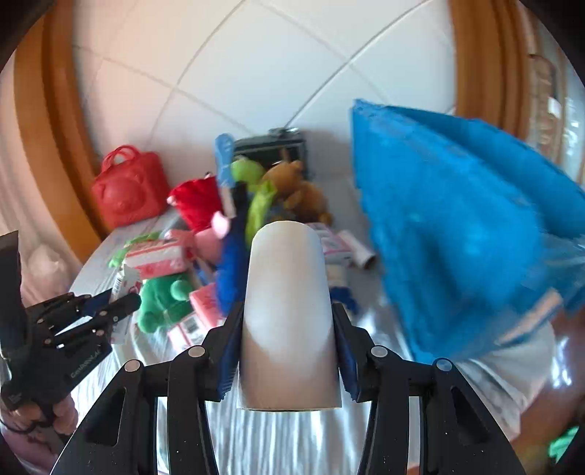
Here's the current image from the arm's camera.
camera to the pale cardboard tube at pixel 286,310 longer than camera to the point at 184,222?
Nope.
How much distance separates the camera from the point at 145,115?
Approx. 57.3 centimeters.
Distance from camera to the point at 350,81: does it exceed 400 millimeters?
Yep.
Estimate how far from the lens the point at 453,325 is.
Approx. 16.0 centimeters.
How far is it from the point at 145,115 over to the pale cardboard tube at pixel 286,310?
Approx. 85.7 centimeters.
